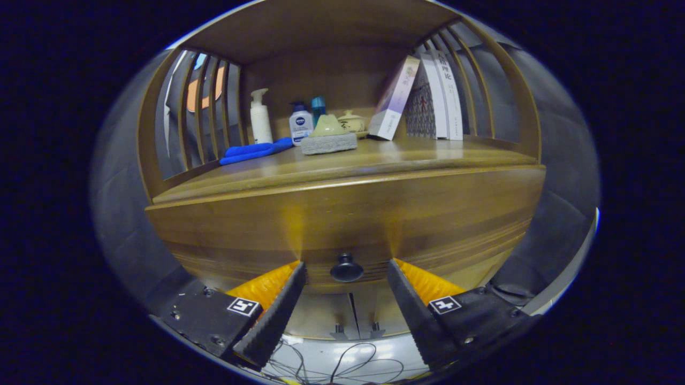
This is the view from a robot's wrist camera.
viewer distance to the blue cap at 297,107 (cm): 37.1
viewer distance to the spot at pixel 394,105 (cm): 26.7
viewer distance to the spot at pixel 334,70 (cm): 34.5
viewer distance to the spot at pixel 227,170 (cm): 19.9
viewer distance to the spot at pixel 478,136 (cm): 23.3
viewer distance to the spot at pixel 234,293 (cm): 7.3
